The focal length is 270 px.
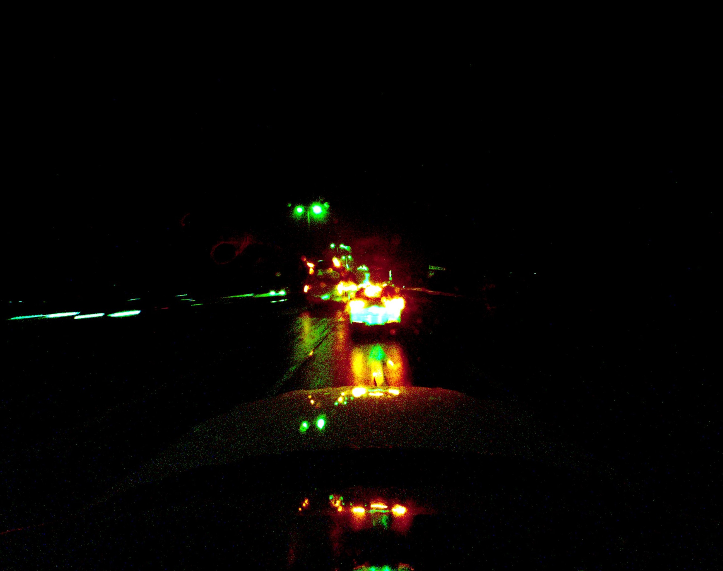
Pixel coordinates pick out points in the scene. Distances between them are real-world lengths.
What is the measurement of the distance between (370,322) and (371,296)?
791 millimetres

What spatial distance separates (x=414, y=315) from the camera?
42.8 ft

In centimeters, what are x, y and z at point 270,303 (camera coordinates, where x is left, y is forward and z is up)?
(634, 1790, -129)

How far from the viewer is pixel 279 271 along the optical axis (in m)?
78.8

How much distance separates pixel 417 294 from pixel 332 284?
62.7 feet

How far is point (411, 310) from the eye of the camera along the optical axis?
15.7m

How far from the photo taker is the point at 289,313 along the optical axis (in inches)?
569

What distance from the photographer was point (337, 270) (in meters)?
18.2

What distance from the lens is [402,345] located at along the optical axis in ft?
22.5

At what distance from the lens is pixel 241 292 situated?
35266 millimetres

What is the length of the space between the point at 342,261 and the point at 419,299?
488 inches

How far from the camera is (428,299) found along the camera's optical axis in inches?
978

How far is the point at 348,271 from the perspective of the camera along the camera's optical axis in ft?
83.9

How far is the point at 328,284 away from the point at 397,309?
10300 millimetres

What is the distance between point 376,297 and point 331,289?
32.8 feet

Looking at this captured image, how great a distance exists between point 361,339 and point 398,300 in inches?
76.9

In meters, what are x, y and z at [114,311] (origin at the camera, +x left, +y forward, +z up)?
(10.12, 10.86, -1.10)

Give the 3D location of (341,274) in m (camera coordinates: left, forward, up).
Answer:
(1.69, 18.11, 0.65)
